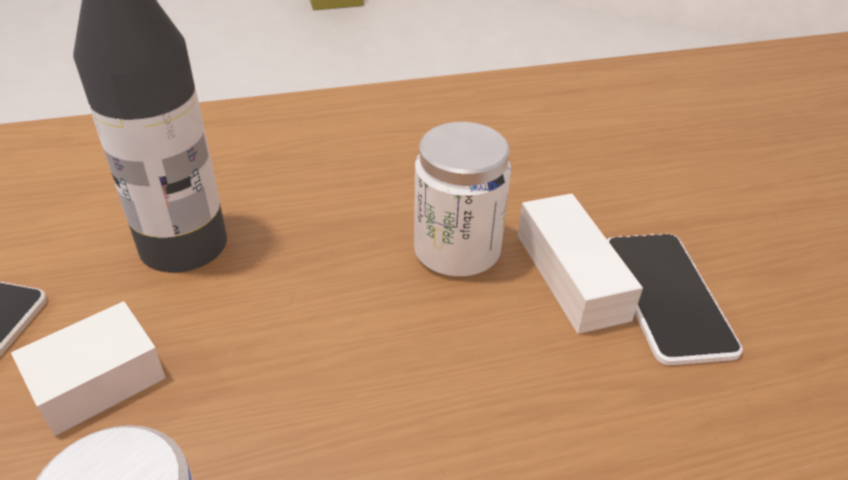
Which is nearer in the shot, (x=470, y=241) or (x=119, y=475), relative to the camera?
(x=119, y=475)

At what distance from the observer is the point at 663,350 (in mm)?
537

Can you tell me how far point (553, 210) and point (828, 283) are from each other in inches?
9.56

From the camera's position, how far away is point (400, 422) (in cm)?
49.4

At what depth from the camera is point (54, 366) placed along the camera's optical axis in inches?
18.92

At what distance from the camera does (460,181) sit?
0.53 metres

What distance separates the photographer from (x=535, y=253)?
0.61 meters

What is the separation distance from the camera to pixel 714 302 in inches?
22.69

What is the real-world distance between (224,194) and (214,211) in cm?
9.2

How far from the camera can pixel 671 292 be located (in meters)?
0.58

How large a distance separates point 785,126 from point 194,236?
2.105ft

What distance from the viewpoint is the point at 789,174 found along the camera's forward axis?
0.73 metres

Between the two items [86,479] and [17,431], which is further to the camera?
[17,431]

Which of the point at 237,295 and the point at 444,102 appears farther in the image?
the point at 444,102

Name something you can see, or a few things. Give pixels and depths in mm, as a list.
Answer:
- phone (675, 302): 575 mm
- block (88, 367): 481 mm

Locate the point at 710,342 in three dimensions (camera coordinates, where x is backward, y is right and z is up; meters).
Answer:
(-0.544, 0.219, -0.079)

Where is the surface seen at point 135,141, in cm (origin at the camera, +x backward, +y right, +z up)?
(-51.2, -20.8, 7.1)

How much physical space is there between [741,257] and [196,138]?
47.3 centimetres
